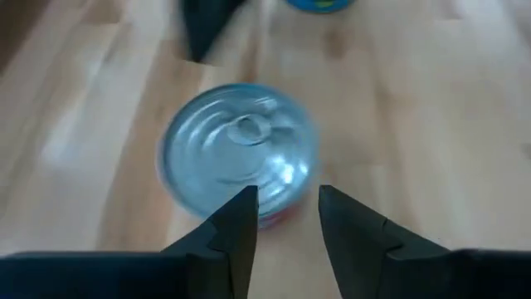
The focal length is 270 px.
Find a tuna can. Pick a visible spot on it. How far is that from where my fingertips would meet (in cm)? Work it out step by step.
Where the fingertips would meet: at (292, 199), depth ≈ 11.0 cm
Tuna can: at (238, 142), depth ≈ 14.6 cm
Forward = object depth - fingertip depth = 14.6 - 11.0 = 3.6 cm
Right of the fingertips ≈ -2.6 cm
Down from the fingertips ≈ -2.4 cm
Distance = sqrt(forward^2 + right^2 + down^2) = sqrt(3.6^2 + (-2.6)^2 + (-2.4)^2) = 5.0 cm
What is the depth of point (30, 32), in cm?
24.1
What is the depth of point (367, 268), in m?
0.07
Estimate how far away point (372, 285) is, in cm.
6.5
